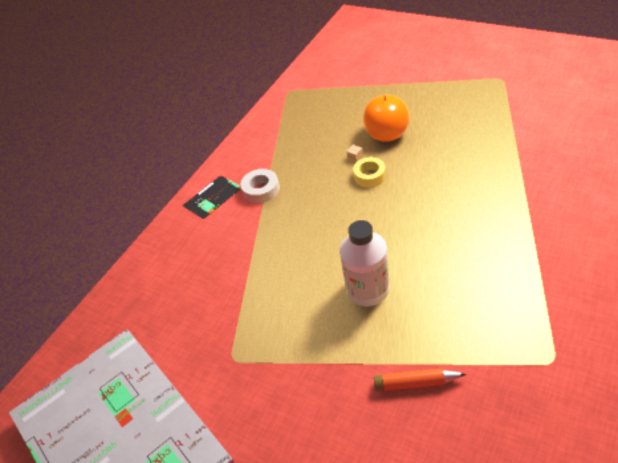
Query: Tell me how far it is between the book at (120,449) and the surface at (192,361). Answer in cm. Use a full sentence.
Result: The book at (120,449) and the surface at (192,361) are 13.8cm apart.
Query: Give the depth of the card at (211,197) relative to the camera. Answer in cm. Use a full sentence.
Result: In camera coordinates, the card at (211,197) has a depth of 98.5cm.
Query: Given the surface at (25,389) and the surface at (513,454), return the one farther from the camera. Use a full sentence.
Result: Out of the surface at (25,389) and the surface at (513,454), the one further from the camera is the surface at (25,389).
